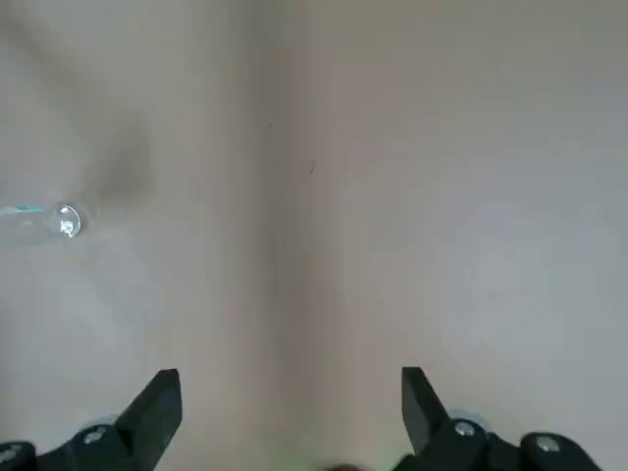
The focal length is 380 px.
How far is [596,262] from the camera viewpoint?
648 mm

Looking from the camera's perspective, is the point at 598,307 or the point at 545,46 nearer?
the point at 545,46

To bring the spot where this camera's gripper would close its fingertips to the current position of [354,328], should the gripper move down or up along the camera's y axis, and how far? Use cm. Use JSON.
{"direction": "down", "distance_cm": 10.6}

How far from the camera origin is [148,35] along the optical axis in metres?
0.61

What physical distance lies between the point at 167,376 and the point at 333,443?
2.181ft

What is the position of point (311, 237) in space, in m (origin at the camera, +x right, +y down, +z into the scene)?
(-0.006, 0.001, 0.650)

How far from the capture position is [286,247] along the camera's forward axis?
65.3 centimetres

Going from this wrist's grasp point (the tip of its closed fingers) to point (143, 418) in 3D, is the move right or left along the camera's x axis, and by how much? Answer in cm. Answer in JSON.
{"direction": "left", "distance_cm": 4.2}

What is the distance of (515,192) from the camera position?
0.64m

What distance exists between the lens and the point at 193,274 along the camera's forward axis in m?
0.66

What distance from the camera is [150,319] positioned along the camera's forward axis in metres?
0.67

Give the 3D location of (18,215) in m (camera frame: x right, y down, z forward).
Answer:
(-0.514, -0.038, 0.652)

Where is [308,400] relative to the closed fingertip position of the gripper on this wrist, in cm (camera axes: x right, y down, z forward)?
(-0.4, 24.3, 53.3)

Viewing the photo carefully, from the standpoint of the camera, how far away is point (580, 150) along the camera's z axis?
2.048ft

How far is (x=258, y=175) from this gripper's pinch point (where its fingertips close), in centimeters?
51.5

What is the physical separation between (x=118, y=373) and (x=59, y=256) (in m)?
0.23

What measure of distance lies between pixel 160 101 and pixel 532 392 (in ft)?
2.70

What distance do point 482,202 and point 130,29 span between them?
645mm

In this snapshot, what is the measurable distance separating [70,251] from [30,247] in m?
0.07

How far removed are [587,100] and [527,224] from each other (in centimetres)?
21.9

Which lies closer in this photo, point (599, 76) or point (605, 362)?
point (599, 76)

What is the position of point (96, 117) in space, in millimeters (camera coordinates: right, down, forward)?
(-364, -200, 628)

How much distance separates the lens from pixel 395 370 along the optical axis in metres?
0.68

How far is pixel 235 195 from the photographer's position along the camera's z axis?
2.108ft
